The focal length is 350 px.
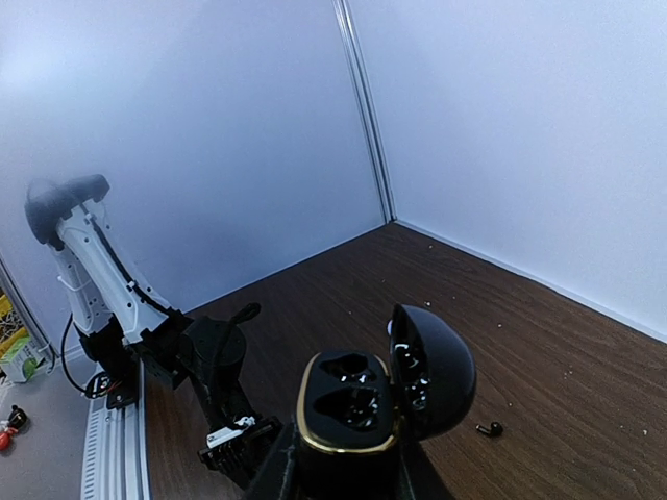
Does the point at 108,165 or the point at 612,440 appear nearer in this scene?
the point at 612,440

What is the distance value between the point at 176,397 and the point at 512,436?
0.508 metres

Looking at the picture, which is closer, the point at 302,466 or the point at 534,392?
the point at 302,466

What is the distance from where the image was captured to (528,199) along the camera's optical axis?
22.09 inches

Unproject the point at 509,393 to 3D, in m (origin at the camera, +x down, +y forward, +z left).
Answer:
(0.187, 0.392, -0.219)

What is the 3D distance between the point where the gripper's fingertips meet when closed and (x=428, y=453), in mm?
331

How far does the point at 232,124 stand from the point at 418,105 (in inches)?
16.67

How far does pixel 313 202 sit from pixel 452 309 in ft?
1.584

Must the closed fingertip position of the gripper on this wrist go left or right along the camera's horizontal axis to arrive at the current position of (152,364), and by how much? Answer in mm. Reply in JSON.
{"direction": "left", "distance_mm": 228}

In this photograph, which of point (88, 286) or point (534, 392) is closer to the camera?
point (534, 392)

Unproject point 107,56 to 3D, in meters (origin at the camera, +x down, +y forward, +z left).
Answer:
(-0.418, 0.579, 0.504)

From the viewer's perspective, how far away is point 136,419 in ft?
1.564

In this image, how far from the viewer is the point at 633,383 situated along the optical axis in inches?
12.77

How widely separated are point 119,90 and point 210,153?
0.265m

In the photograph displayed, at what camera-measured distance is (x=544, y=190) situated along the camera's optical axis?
0.522 meters

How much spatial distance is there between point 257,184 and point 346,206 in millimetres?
256

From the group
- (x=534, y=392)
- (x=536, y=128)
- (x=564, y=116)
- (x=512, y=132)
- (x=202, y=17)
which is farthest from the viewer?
(x=202, y=17)

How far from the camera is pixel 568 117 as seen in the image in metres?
0.427

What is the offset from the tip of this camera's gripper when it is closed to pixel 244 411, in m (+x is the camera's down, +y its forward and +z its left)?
(0.130, 0.267, 0.107)

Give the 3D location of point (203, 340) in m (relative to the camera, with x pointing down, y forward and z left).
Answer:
(0.095, 0.340, 0.139)

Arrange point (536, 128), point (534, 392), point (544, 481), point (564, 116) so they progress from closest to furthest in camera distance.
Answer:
point (544, 481) → point (534, 392) → point (564, 116) → point (536, 128)

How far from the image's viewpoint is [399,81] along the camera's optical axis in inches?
29.33

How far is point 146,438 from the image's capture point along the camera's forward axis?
438mm

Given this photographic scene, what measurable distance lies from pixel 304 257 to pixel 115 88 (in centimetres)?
64.2

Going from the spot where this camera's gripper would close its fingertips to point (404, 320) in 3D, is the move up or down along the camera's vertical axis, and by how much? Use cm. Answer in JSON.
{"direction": "up", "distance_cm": 3.4}

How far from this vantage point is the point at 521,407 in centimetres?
36.6

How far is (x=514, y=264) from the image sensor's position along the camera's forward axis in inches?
25.19
